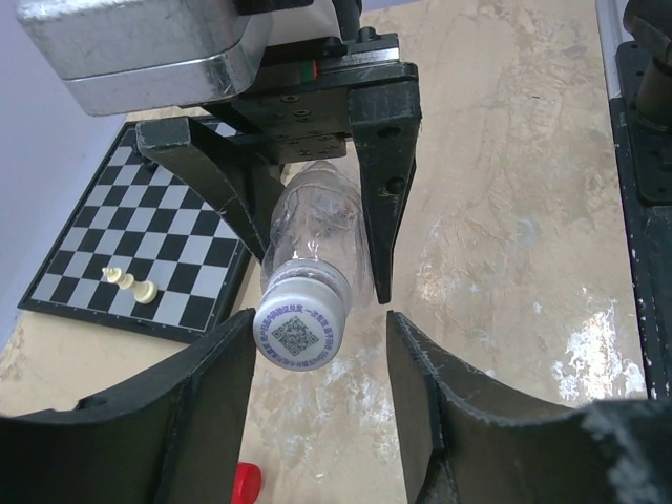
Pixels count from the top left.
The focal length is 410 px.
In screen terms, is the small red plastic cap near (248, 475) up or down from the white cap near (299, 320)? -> Down.
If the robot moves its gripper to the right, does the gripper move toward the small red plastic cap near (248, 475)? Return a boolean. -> False
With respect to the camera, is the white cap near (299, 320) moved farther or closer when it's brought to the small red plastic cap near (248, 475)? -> Farther.
